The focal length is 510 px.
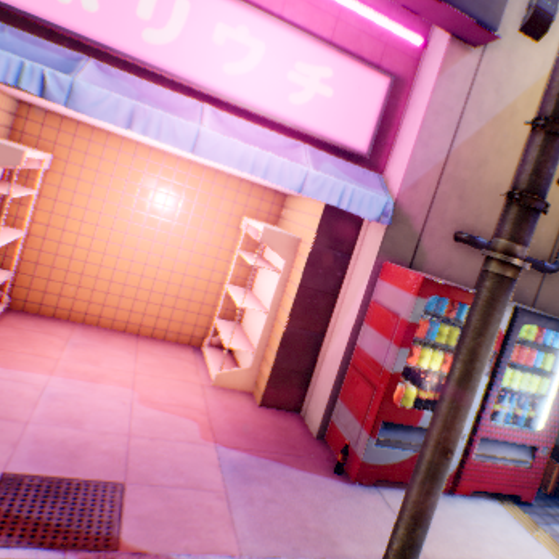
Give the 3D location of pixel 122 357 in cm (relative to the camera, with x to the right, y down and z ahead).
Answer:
(-178, 92, 654)

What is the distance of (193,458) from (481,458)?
288 cm

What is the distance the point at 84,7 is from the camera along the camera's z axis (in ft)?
15.9

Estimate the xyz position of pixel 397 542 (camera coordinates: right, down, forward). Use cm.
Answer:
(71, 155, 298)

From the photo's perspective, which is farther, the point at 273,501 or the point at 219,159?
the point at 219,159

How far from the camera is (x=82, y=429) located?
4.63 meters

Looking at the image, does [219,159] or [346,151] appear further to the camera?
[346,151]

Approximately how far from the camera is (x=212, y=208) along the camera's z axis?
7.45 m

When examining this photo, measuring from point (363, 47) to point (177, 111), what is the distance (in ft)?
7.06

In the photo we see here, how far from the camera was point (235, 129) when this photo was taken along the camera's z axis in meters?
5.17

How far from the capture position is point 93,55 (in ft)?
16.5

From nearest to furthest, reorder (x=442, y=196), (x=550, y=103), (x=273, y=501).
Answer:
(x=550, y=103), (x=273, y=501), (x=442, y=196)

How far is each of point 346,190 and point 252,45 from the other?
5.51ft

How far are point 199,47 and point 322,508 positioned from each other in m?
4.32

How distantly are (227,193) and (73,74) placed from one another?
3094mm

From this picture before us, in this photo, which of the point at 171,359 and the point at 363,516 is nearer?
the point at 363,516

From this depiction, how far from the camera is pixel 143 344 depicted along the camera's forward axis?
722 cm

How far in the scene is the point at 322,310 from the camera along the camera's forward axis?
240 inches

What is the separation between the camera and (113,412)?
508 centimetres

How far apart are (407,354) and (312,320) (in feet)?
5.40

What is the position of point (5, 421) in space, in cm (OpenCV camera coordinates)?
(-206, 111, 447)

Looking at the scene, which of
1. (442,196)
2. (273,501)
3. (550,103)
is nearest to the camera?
(550,103)

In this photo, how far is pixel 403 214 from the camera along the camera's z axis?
5.40 m
